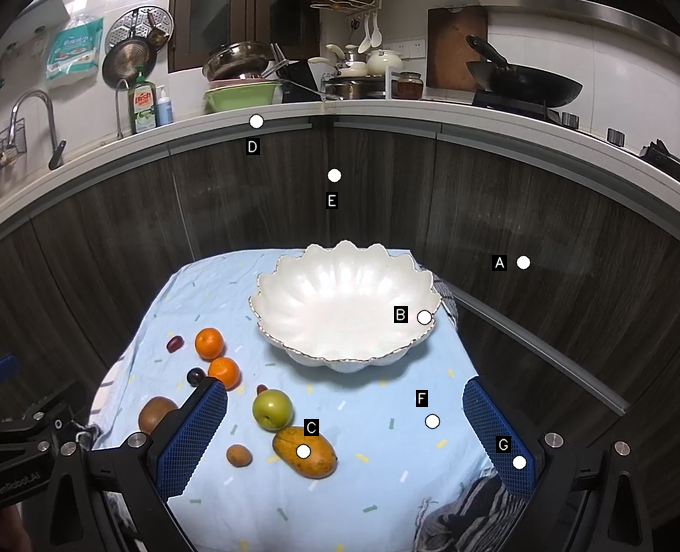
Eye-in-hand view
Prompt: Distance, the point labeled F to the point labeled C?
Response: approx. 15.9 cm

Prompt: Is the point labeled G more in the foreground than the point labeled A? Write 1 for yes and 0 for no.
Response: 1

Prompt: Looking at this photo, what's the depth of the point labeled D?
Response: approx. 62.6 cm

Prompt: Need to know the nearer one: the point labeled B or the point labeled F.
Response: the point labeled F

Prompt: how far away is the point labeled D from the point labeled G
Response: approx. 76.7 cm

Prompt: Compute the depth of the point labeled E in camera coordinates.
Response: approx. 82.8 cm

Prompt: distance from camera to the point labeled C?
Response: approx. 25.0 cm

